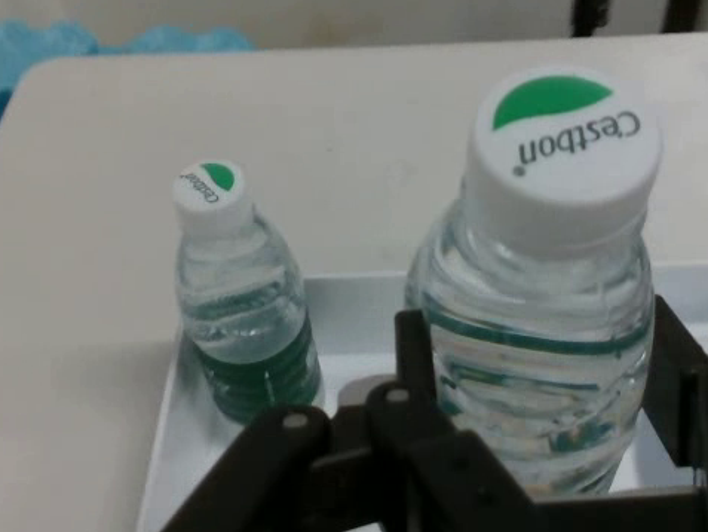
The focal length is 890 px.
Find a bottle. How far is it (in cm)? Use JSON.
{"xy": [239, 284], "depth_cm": 39.4}
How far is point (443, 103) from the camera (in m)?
0.685
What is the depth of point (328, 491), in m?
0.140
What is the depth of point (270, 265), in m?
0.397
